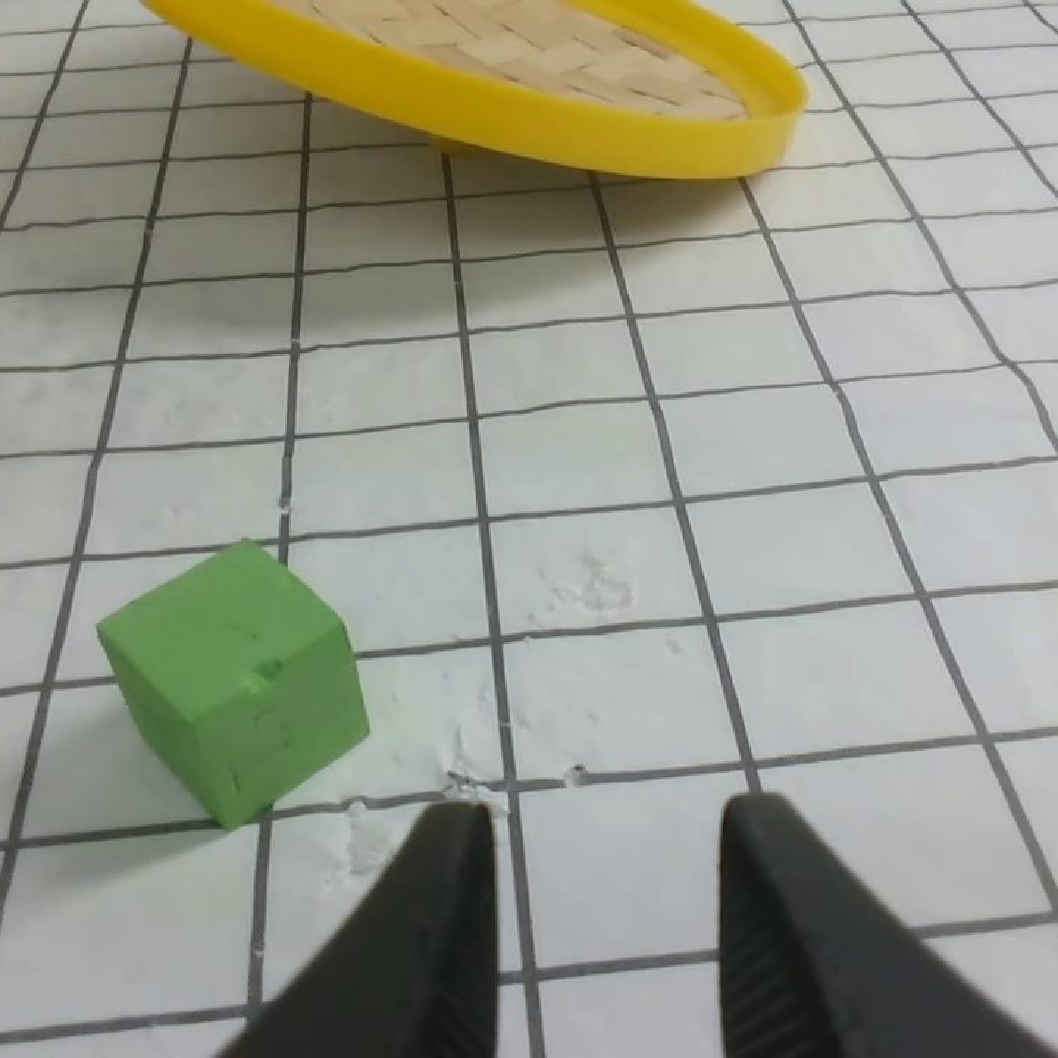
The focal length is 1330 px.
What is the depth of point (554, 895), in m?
0.242
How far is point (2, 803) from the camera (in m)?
0.262
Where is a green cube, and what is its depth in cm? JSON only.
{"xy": [225, 644], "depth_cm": 24.4}
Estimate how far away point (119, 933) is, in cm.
24.0
